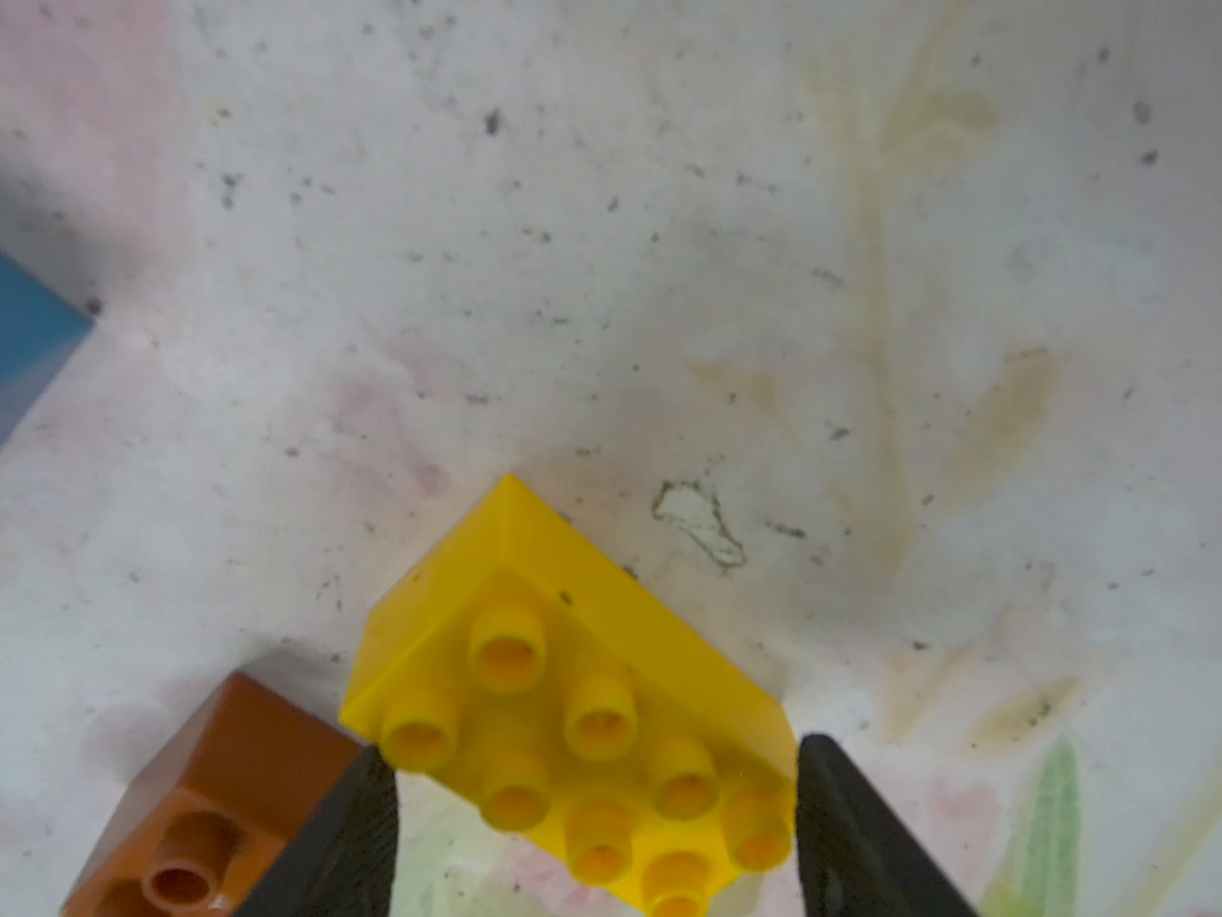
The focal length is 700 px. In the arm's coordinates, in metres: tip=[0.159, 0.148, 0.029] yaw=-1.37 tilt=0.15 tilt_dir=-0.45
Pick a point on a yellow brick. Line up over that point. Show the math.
Yellow brick: at (574, 691)
Spot straight below the gripper: (593, 785)
Gap right in the picture ≈ -0.003 m
Gap up in the picture ≈ 0.015 m
Picture right, in the arm's axes = (cos(yaw), sin(yaw)) = (cos(-1.37), sin(-1.37)) = (0.199, -0.980)
Picture up, in the arm's axes = (-sin(yaw), cos(yaw)) = (0.980, 0.199)
Move = gap right × picture right + gap up × picture up = -0.003 × (0.199, -0.980) + 0.015 × (0.980, 0.199) = (0.014, 0.006) m
Goal = tip + move = (0.159, 0.148) + (0.014, 0.006) = (0.173, 0.154) m
Length of the move = √(0.014² + 0.006²) = 0.015 m
Already lined up (within 0.02 m)? 0.015 < 0.02, so yes
